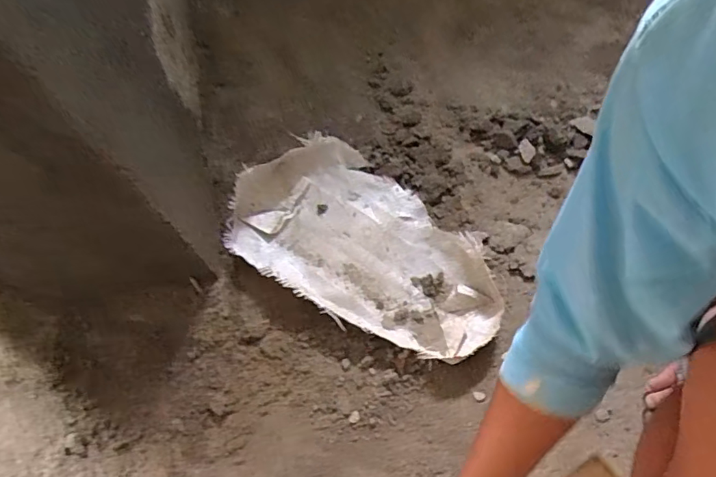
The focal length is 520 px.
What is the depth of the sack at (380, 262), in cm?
70.6
